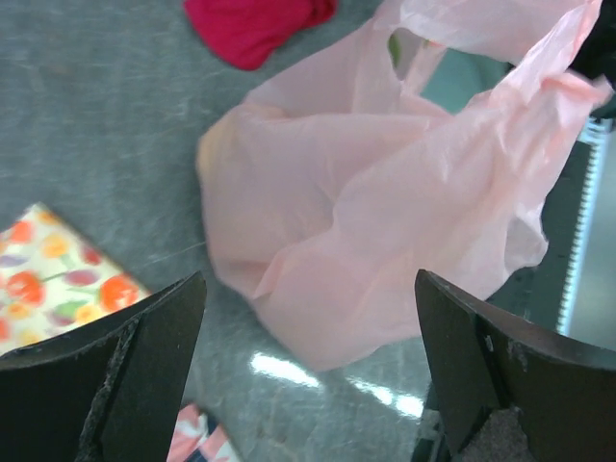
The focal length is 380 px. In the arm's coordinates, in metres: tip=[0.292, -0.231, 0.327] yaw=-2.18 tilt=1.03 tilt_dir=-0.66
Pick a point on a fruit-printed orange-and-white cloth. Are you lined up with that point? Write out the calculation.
Fruit-printed orange-and-white cloth: pixel (59, 284)
Where the gripper would land if lowered vertically: (292, 285)
Error right in the picture ≈ -0.253 m
Error up in the picture ≈ 0.003 m
Picture right, in the arm's axes = (cos(yaw), sin(yaw)) = (cos(-2.18), sin(-2.18)) = (-0.572, -0.820)
Picture up, in the arm's axes = (-sin(yaw), cos(yaw)) = (0.820, -0.572)
Move = error right × picture right + error up × picture up = -0.253 × (-0.572, -0.820) + 0.003 × (0.820, -0.572) = (0.147, 0.206) m
Goal = tip + move = (0.292, -0.231) + (0.147, 0.206) = (0.439, -0.025) m
Distance to move = √(0.147² + 0.206²) = 0.253 m
Lined up (within 0.02 m)? 0.253 ≥ 0.02, so no
